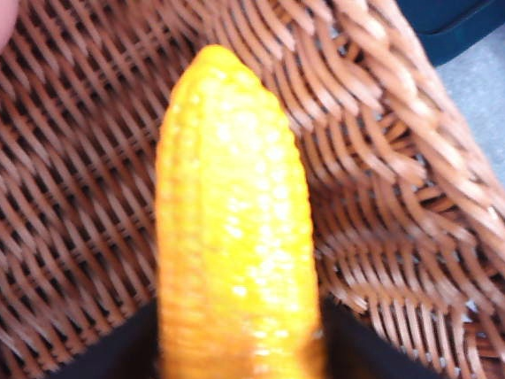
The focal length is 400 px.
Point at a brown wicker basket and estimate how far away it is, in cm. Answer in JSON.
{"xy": [56, 130], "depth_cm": 13.9}
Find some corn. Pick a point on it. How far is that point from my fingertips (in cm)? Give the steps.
Where the fingertips would meet: at (244, 309), depth: about 12.3 cm
Corn: at (241, 334), depth: about 8.9 cm
Ahead = object depth - fingertip depth = 8.9 - 12.3 = -3.4 cm
Right of the fingertips: about -0.1 cm
Down from the fingertips: about -0.3 cm
Straight-line distance = sqrt(ahead^2 + right^2 + down^2) = sqrt((-3.4)^2 + (-0.1)^2 + (-0.3)^2) = 3.4 cm
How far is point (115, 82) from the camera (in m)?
0.140
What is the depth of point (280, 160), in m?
0.098
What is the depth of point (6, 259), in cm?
13.8
